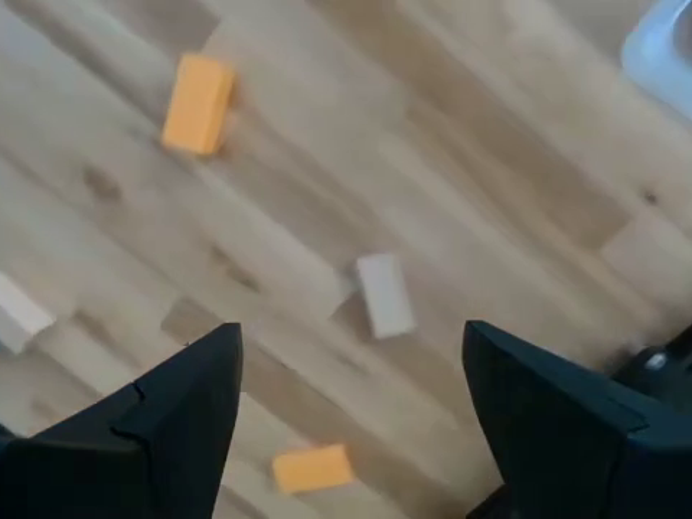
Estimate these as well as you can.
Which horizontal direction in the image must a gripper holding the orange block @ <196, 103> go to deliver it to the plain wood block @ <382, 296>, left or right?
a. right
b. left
a. right
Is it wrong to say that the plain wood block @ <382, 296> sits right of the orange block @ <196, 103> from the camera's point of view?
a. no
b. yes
a. no
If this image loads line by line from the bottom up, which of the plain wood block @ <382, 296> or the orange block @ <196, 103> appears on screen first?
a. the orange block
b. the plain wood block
b. the plain wood block
